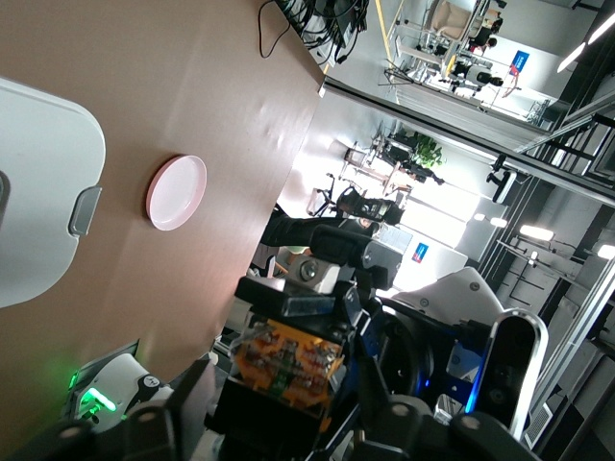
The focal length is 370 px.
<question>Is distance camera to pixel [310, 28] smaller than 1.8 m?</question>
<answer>yes</answer>
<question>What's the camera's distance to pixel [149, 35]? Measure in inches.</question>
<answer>The camera sees pixel [149, 35] at a depth of 24.0 in.</answer>
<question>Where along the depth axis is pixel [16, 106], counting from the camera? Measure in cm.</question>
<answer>Seen from the camera, pixel [16, 106] lies at a depth of 33.0 cm.</answer>
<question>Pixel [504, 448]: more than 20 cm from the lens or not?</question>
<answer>no</answer>
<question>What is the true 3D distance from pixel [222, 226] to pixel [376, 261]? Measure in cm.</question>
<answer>The distance separating pixel [222, 226] and pixel [376, 261] is roughly 102.8 cm.</answer>
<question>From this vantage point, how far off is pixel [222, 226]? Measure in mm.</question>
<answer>The depth of pixel [222, 226] is 1176 mm.</answer>
